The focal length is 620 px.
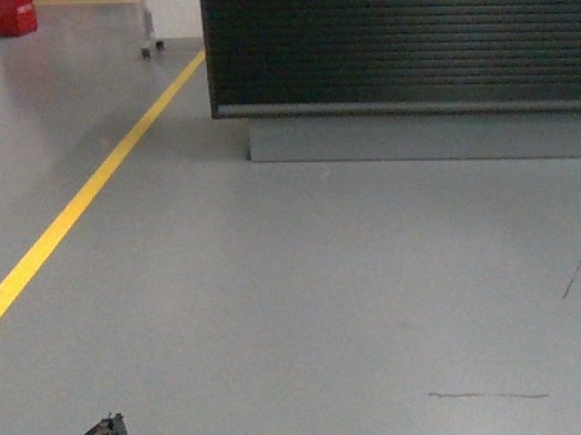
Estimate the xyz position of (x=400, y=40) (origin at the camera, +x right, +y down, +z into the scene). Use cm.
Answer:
(29.2, -46.4, 165.8)

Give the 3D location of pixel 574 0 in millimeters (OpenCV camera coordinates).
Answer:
(728, -556, 1598)

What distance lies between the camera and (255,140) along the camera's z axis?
1845 mm

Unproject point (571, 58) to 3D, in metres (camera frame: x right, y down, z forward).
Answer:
(0.751, -0.425, 1.654)

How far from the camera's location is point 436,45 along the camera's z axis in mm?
1659

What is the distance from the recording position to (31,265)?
4.382 ft

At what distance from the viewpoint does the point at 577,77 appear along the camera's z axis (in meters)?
1.673

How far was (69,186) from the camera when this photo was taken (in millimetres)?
1756

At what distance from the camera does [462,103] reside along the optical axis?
171.6 cm

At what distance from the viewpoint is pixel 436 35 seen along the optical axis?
1.650 m

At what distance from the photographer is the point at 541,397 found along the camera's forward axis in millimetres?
901

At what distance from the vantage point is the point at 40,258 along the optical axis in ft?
4.499
